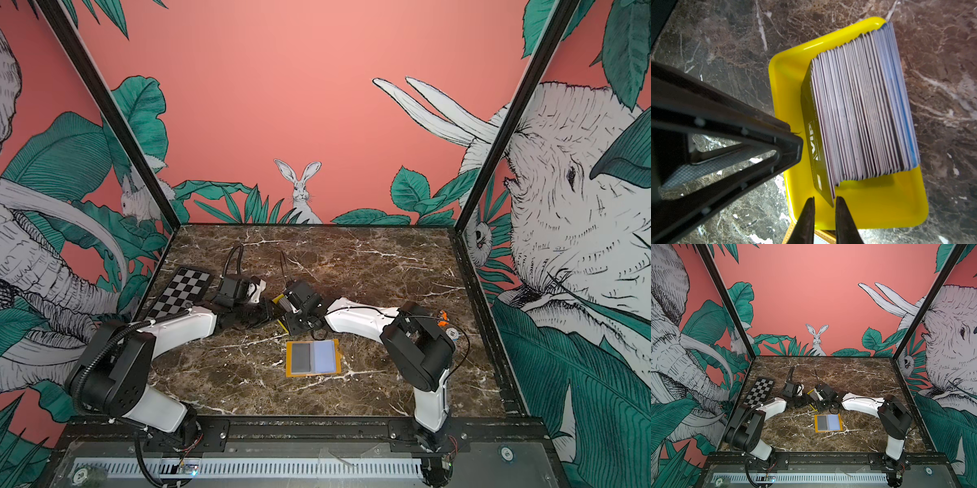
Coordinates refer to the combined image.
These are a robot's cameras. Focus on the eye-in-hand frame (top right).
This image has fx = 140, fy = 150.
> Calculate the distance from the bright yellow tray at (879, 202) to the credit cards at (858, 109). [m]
0.069m
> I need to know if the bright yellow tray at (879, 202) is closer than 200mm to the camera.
yes
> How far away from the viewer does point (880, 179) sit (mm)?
About 120mm from the camera.
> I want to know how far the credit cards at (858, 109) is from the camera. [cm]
Approximately 8.7cm.
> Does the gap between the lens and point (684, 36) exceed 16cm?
yes
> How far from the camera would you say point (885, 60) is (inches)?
I'd estimate 3.3in.
